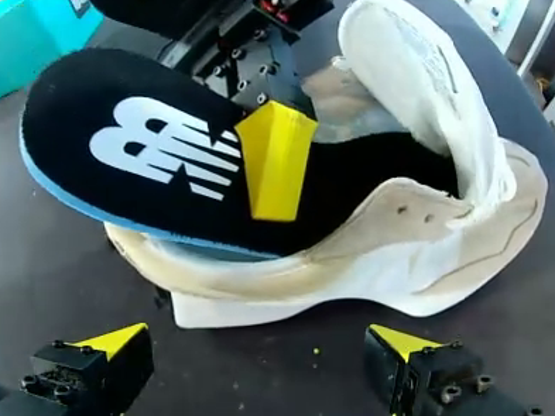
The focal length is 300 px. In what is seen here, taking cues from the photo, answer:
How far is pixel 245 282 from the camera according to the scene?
0.11 metres

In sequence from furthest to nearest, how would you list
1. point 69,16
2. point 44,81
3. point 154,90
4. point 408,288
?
1. point 69,16
2. point 408,288
3. point 154,90
4. point 44,81

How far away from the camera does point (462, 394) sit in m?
0.05

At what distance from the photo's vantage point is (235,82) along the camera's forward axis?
0.424 feet

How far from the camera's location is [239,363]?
0.553 feet

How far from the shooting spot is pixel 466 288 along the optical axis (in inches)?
6.20

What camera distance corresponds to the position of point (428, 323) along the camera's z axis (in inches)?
6.86

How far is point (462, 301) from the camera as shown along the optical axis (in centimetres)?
17.9

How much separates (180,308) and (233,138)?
0.348 ft

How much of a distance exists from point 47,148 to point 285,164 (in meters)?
0.07

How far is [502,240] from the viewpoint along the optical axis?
0.462ft

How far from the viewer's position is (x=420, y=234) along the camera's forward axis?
4.42 inches

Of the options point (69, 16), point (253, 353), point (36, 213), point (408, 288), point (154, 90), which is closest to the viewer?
point (154, 90)

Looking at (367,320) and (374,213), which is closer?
(374,213)

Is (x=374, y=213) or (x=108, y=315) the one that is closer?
(x=374, y=213)

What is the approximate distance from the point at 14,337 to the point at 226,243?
0.813 feet

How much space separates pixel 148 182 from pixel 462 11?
579 mm

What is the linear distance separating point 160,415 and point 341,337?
131mm

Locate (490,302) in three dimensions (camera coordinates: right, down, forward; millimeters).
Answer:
(163, 69, 176)

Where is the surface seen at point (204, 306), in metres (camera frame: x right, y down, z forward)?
(-0.041, 0.055, 0.157)

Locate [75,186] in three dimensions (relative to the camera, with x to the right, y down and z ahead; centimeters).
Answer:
(-5.0, -0.6, 6.2)

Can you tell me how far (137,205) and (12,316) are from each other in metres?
0.24

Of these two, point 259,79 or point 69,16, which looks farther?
point 69,16
